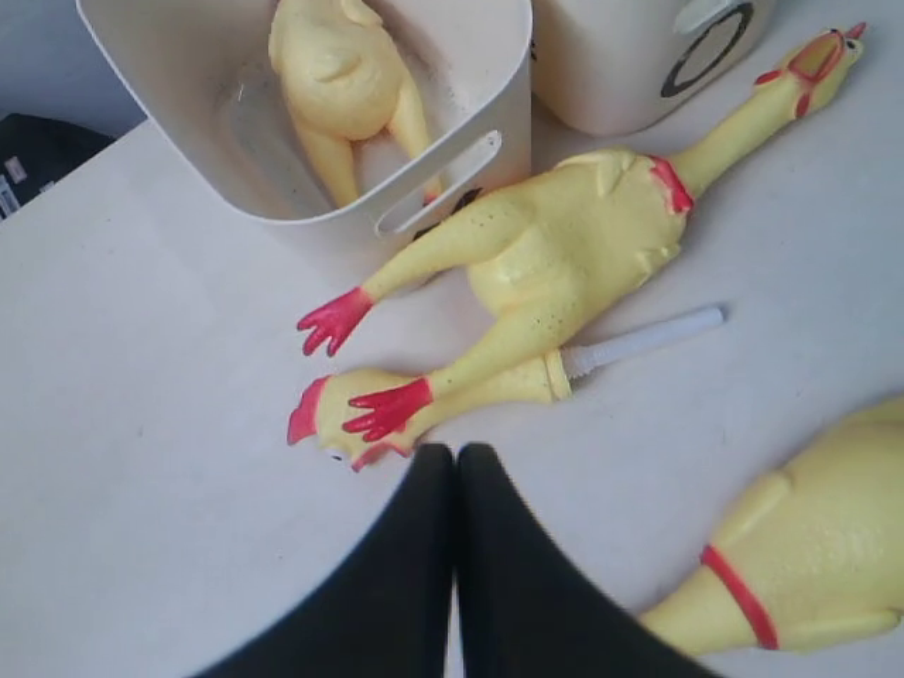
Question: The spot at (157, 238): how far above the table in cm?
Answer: 0.0

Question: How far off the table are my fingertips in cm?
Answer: 29.1

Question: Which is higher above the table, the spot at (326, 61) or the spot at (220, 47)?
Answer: spot at (326, 61)

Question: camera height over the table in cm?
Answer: 41.3

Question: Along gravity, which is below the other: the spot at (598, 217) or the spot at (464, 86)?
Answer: spot at (464, 86)

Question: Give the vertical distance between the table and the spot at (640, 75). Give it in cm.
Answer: 8.1

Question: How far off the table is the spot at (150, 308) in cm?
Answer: 0.0

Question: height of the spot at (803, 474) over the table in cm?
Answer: 5.5

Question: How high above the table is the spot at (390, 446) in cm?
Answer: 1.5

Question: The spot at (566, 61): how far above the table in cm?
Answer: 8.5

